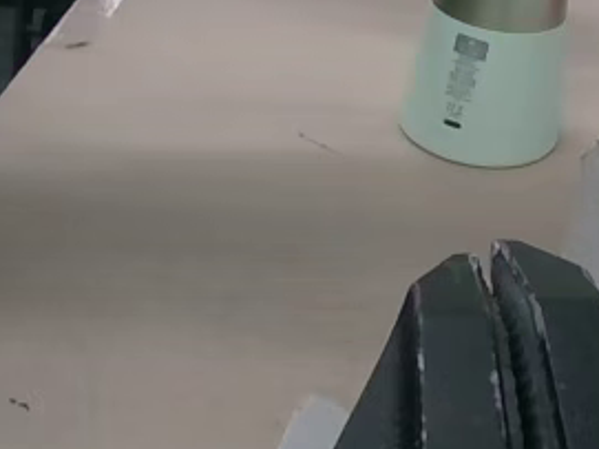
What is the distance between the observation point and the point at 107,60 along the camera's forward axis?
458 mm

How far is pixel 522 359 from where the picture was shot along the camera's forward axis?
7.3cm

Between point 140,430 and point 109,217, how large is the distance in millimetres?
109

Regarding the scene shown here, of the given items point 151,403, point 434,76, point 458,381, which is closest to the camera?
point 458,381

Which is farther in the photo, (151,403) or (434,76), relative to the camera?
(434,76)

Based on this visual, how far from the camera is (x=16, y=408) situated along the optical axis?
27.4 centimetres

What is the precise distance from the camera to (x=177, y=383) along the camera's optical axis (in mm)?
283

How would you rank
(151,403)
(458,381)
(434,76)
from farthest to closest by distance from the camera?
(434,76) → (151,403) → (458,381)

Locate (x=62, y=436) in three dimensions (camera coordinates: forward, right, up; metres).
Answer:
(0.266, -0.068, -0.062)

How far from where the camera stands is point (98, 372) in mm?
286

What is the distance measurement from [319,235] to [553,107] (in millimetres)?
138

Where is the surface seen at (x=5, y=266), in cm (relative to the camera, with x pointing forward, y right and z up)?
(32.7, -10.4, -1.5)

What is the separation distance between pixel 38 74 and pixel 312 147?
0.483 ft

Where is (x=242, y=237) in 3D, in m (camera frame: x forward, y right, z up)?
(0.344, -0.021, -0.005)

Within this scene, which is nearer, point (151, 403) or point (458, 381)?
point (458, 381)

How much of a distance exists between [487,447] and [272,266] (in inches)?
10.52

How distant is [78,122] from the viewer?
408mm

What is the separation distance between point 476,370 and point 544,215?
310 millimetres

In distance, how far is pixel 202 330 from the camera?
0.302m

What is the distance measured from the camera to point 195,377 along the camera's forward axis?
0.936ft

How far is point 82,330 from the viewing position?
30.2 centimetres

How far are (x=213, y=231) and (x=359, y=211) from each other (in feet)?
0.197
